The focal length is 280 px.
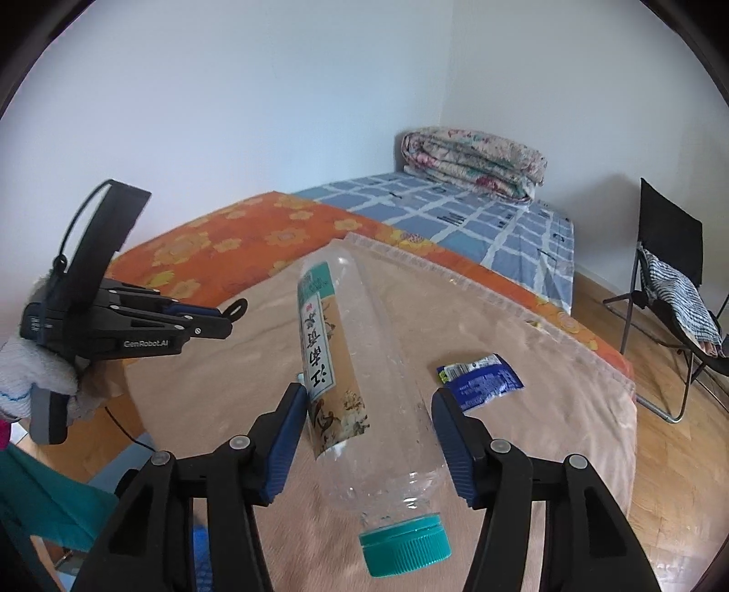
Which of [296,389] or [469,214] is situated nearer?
[296,389]

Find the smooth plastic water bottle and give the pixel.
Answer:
[360,363]

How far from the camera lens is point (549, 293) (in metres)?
0.568

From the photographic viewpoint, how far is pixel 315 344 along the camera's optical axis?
125 millimetres

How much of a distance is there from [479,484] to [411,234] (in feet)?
2.133

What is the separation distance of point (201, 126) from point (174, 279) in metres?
0.509

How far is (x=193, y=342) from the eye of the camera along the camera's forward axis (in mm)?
336

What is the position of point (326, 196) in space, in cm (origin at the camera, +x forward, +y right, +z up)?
(92.5, -14.2, 42.5)

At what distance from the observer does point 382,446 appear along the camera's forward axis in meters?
0.092

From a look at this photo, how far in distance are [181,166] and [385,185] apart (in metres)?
0.819

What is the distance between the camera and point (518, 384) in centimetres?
31.3

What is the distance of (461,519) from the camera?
0.203m

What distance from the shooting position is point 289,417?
9.1 cm

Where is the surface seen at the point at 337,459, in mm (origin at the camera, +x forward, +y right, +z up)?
(96, -11, -54)

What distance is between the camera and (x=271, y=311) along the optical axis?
0.395 m

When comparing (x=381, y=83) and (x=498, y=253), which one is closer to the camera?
(x=498, y=253)

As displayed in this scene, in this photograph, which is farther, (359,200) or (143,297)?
(359,200)

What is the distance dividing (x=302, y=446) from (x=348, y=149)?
1206mm
